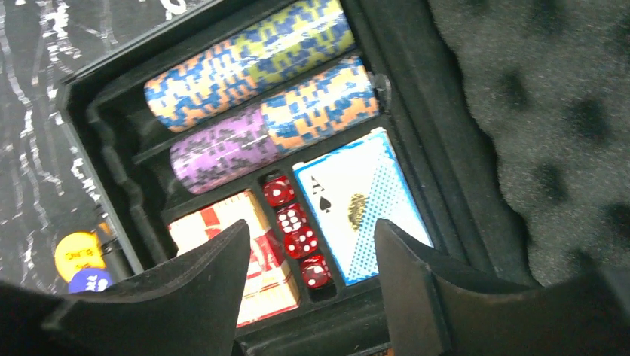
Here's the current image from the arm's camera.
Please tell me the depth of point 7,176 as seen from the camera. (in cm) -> Point 7,176 sits about 28.4 cm away.
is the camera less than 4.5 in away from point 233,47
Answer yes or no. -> no
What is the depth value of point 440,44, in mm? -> That's 175 mm.
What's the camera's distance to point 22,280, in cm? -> 29.6 cm or so.
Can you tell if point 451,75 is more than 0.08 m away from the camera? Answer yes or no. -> yes
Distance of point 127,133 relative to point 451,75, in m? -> 0.222 m or so.
